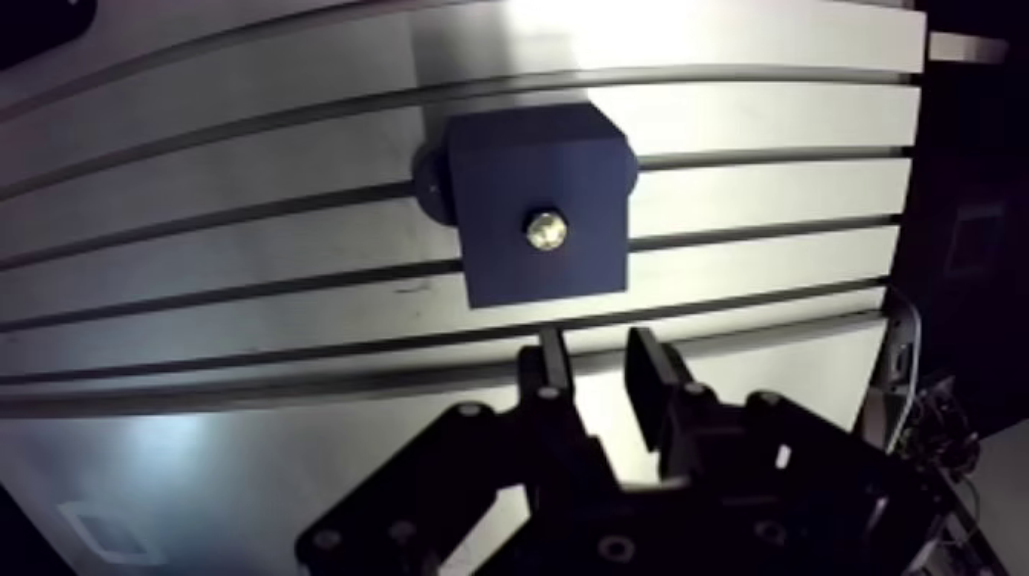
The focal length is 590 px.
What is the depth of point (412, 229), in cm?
32.3
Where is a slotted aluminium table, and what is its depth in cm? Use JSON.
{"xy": [230, 314], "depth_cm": 34.4}
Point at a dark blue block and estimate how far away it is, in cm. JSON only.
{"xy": [529, 160], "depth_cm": 23.6}
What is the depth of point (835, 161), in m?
0.315
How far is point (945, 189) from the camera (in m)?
1.382
